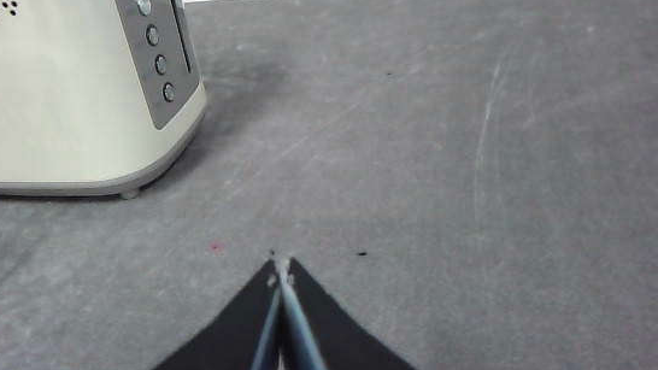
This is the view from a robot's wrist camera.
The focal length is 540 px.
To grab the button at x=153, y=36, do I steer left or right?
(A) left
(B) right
A

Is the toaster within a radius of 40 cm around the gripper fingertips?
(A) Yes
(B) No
A

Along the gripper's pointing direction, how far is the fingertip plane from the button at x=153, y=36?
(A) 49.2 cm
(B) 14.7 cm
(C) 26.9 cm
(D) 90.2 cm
C

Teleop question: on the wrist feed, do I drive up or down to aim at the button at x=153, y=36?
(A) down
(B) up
B

